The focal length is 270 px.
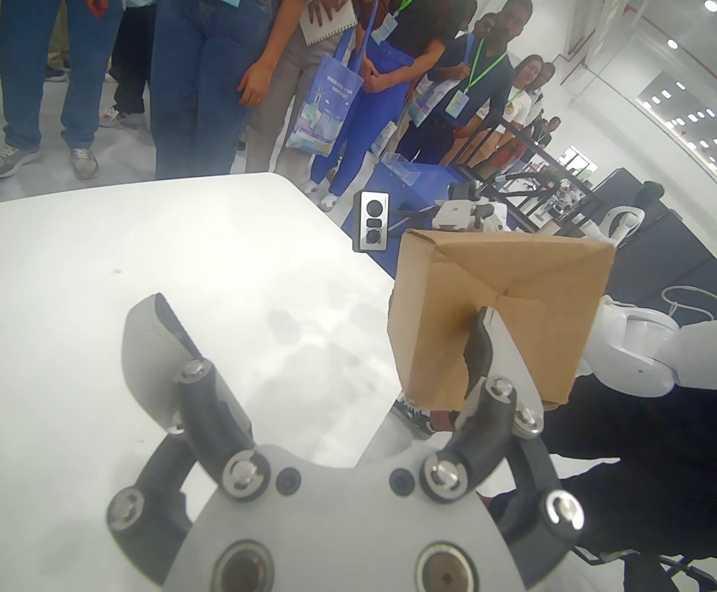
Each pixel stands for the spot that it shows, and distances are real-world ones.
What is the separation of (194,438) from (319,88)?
126.2 centimetres

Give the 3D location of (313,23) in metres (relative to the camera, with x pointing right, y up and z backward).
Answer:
(-0.122, 0.950, -0.881)

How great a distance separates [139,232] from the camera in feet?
1.352

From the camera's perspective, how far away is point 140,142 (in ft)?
4.941

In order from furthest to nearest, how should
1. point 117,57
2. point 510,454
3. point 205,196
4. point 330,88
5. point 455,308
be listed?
point 117,57
point 330,88
point 205,196
point 455,308
point 510,454

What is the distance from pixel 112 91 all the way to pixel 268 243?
2126mm

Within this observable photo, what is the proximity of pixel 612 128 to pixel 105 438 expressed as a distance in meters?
6.921

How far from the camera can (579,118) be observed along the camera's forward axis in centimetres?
449.6

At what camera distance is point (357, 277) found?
611 mm

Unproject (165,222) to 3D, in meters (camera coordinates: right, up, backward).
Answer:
(-0.315, 0.124, -0.449)

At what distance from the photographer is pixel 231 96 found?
91.3 centimetres

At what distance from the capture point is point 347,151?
1802 mm

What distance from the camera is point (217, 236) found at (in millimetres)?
488

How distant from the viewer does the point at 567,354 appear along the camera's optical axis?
137 mm

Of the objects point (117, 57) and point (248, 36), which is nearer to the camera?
point (248, 36)

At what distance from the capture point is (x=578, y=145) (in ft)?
15.086

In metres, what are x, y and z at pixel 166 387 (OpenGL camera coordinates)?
(-0.052, -0.026, -0.074)

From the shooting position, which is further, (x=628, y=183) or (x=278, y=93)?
(x=628, y=183)

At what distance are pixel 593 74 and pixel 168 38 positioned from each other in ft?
21.867

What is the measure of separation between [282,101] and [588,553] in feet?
5.879

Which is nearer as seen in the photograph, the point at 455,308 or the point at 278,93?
the point at 455,308

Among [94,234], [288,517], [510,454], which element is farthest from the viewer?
[94,234]

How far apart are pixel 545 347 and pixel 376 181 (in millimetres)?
718
